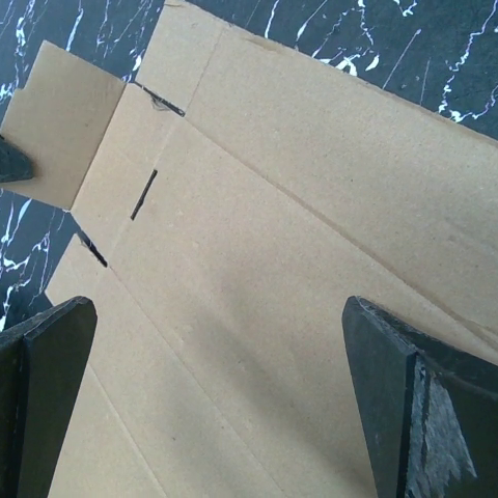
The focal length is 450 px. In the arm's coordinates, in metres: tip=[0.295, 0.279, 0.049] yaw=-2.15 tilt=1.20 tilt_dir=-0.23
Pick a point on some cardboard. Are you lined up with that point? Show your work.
Cardboard: pixel (304, 196)
Going straight down, the gripper lands at: (275, 311)
Gap right in the picture ~ 0.015 m
Gap up in the picture ~ 0.043 m
Picture right, in the arm's axes = (cos(yaw), sin(yaw)) = (cos(-2.15), sin(-2.15)) = (-0.547, -0.837)
Picture up, in the arm's axes = (-sin(yaw), cos(yaw)) = (0.837, -0.547)
Move = gap right * picture right + gap up * picture up = 0.015 * (-0.547, -0.837) + 0.043 * (0.837, -0.547) = (0.028, -0.036) m
Target = tip + move = (0.295, 0.279) + (0.028, -0.036) = (0.323, 0.243) m
Length of the move = sqrt(0.028**2 + (-0.036)**2) = 0.046 m
Lined up (within 0.02 m)? 0.046 >= 0.02, so no
